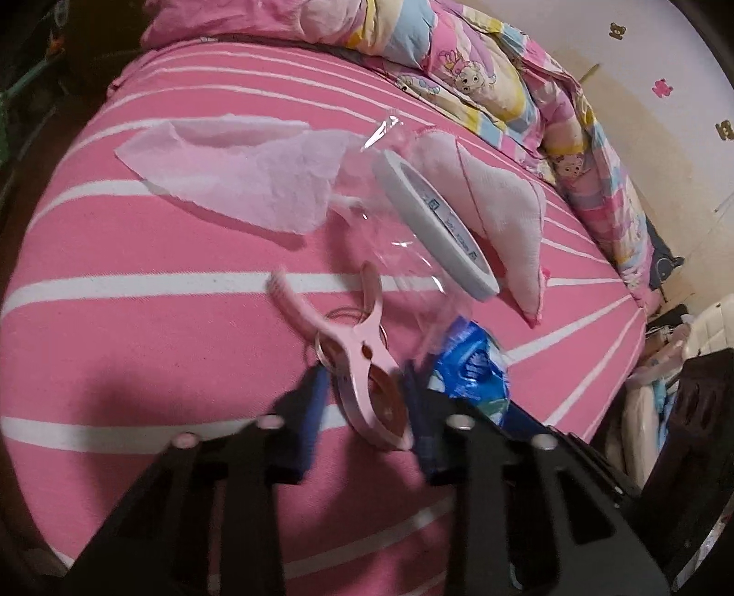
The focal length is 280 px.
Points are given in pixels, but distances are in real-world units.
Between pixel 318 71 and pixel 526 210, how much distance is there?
32.0cm

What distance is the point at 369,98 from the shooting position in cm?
29.9

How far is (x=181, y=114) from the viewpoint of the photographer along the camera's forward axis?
0.478ft

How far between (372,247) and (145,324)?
132 mm

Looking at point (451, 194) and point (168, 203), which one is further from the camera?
point (451, 194)

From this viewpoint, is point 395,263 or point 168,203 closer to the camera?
point 168,203

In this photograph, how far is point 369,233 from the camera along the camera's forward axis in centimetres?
17.5

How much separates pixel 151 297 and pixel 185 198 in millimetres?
60

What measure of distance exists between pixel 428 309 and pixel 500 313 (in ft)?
0.278

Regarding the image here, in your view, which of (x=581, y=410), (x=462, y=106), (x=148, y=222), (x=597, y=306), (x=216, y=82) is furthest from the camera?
(x=462, y=106)

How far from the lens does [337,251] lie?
159 mm

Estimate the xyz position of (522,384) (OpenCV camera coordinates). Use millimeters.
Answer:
(118, 65, 185)

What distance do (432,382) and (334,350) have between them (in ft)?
0.165

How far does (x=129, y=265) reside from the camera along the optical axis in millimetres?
97

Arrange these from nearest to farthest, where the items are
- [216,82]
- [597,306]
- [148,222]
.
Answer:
[148,222]
[216,82]
[597,306]

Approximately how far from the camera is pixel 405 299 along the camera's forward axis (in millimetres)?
165

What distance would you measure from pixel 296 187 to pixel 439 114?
41.0cm

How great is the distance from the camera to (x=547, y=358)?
218 millimetres

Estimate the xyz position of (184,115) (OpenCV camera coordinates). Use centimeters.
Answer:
(-13.6, -13.7, 14.7)

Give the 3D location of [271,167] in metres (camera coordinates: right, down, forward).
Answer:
(-0.054, -0.074, 0.143)

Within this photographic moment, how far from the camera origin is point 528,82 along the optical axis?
442 mm

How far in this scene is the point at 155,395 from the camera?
82 millimetres

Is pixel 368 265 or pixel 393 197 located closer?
pixel 393 197
